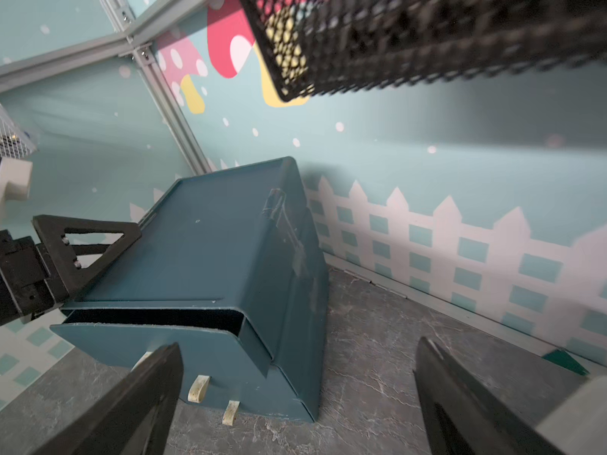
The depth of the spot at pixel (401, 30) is 9.3 centimeters.
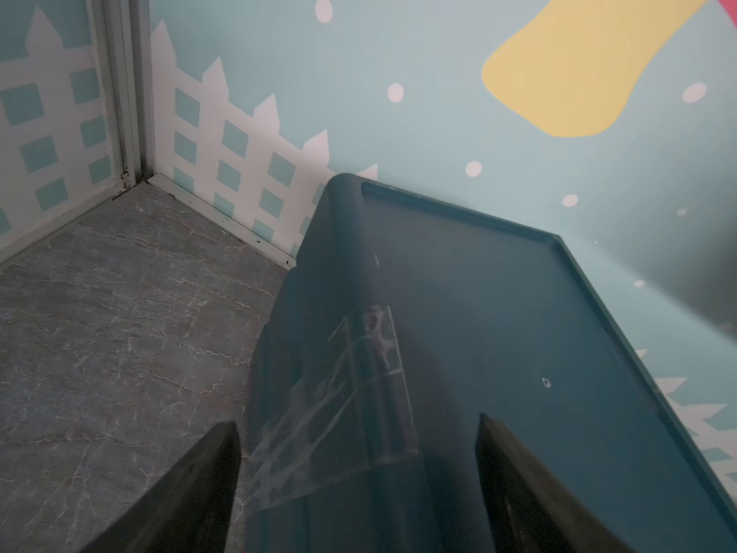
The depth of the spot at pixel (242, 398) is 28.7 centimeters.
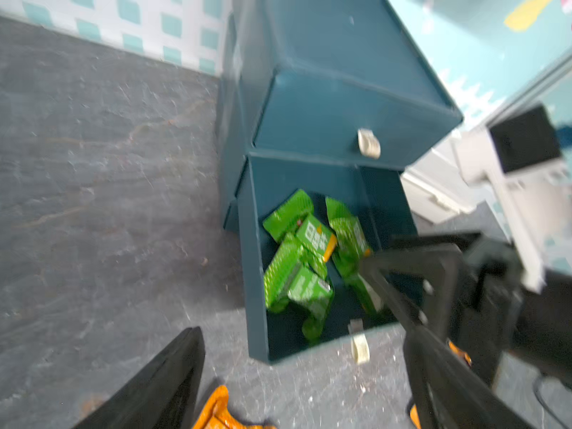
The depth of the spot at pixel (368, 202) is 31.5 centimeters.
